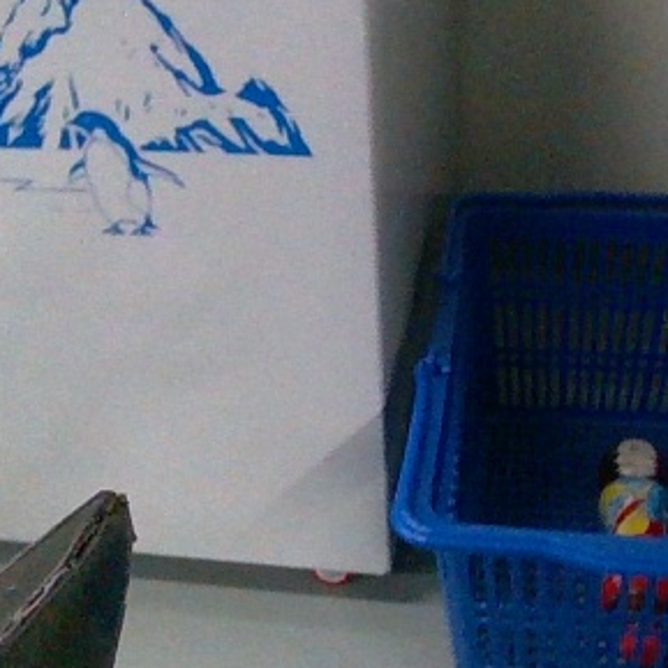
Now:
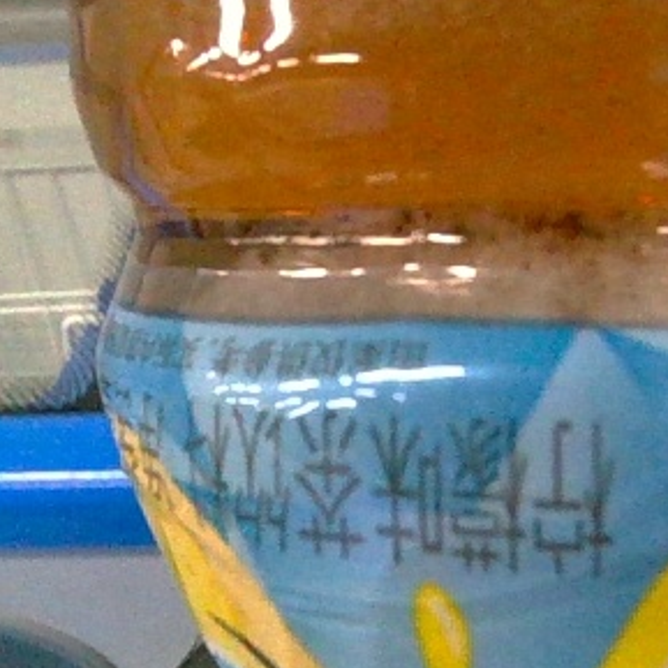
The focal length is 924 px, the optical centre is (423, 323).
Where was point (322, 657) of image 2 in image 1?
moved
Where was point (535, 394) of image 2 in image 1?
out of view
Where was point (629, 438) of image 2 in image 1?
out of view
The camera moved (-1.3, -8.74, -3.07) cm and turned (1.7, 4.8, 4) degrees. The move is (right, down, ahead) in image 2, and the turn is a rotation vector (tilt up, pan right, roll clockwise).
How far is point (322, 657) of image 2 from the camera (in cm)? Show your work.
Match in image 1: it moved, so can't triangulate
Depth ≈ 5.9 cm
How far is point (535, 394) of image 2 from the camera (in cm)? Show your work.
Match in image 1: out of view, so can't triangulate
Depth ≈ 5.4 cm
